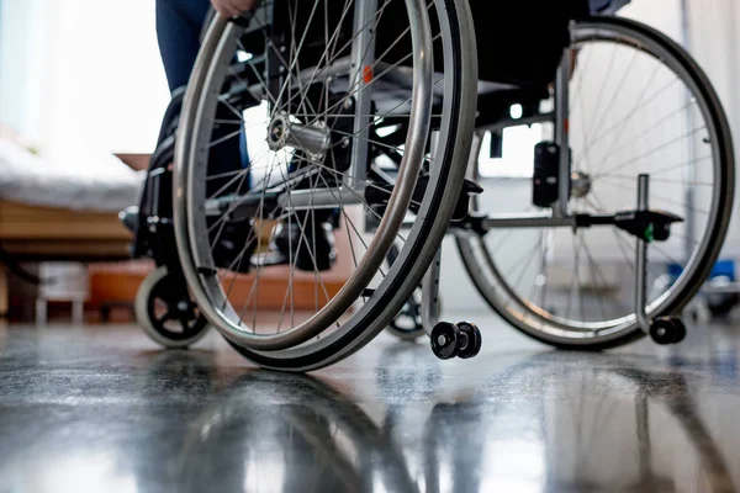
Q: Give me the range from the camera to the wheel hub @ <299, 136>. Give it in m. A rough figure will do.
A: 1.59 meters
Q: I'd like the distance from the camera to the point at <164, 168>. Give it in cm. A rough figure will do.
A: 195 centimeters
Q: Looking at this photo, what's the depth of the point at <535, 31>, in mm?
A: 1753 millimeters
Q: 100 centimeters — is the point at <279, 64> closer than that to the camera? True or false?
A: False
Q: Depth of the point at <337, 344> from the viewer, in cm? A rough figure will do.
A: 148 centimeters
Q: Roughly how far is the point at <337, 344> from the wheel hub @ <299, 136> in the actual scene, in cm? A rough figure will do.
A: 30 centimeters
